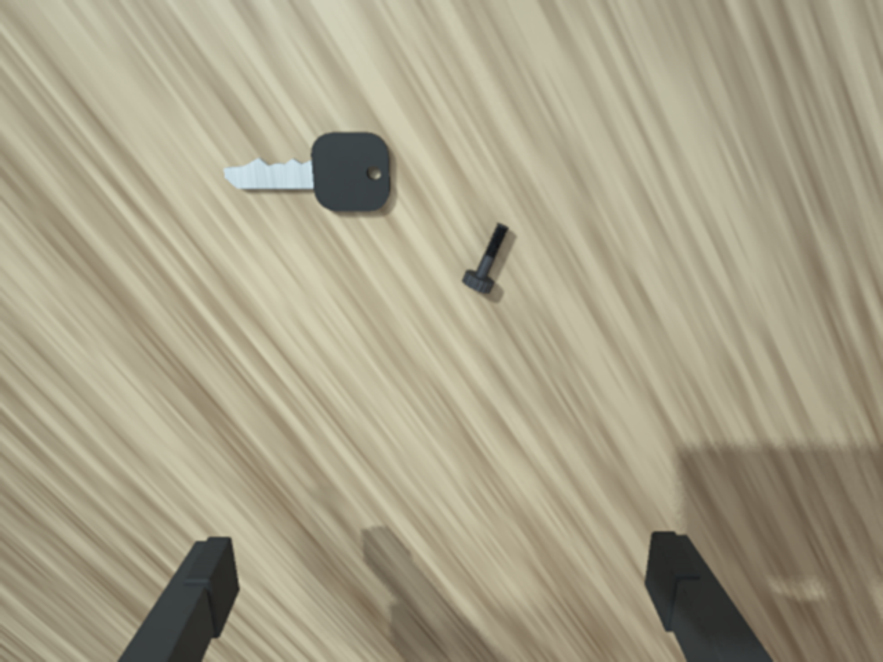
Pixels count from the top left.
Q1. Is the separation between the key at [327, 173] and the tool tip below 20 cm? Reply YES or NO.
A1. YES

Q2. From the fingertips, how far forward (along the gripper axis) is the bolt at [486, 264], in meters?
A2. 0.050 m

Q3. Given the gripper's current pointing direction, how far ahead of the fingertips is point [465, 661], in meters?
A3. 0.064 m

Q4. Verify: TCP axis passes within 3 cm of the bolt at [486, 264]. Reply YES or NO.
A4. NO

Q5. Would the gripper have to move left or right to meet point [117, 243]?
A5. left

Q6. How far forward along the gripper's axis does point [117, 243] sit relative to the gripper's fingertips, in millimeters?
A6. 59 mm

